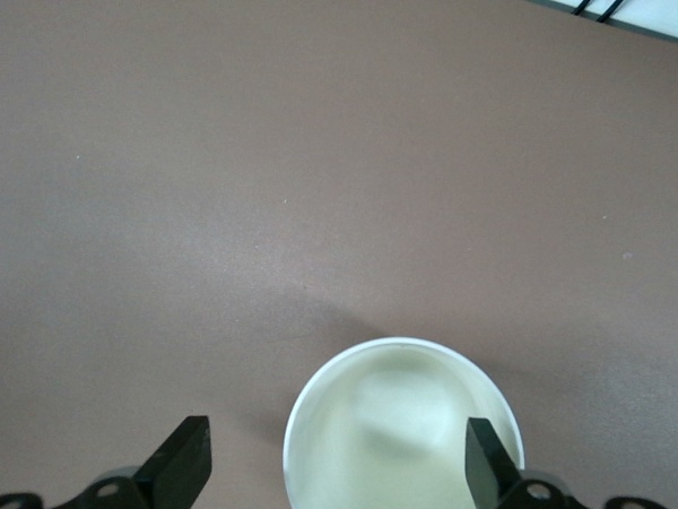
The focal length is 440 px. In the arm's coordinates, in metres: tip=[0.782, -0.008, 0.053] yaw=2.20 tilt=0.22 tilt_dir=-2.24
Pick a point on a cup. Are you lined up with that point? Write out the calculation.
Cup: at (377, 424)
Going straight down, the gripper lands at: (347, 422)
Offset right in the picture: about 0.013 m
Offset up in the picture: about -0.002 m
Picture right, in the arm's axes = (cos(yaw), sin(yaw)) = (cos(2.20), sin(2.20)) = (-0.589, 0.808)
Picture up, in the arm's axes = (-sin(yaw), cos(yaw)) = (-0.808, -0.589)
Move = offset right * picture right + offset up * picture up = 0.013 * (-0.589, 0.808) + (-0.002) * (-0.808, -0.589) = (-0.006, 0.012) m
Target = tip + move = (0.782, -0.008) + (-0.006, 0.012) = (0.776, 0.004) m
Length of the move = sqrt((-0.006)^2 + 0.012^2) = 0.013 m
Lined up (within 0.02 m)? 0.013 < 0.02, so yes
